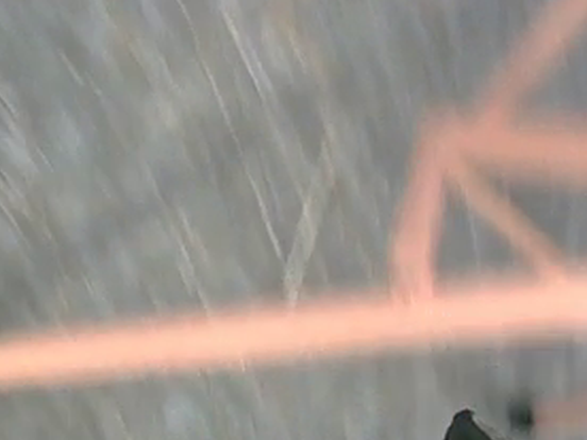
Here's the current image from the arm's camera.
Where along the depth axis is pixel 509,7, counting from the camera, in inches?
18.3 inches
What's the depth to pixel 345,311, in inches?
9.6 inches
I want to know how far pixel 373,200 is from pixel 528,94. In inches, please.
4.7 inches
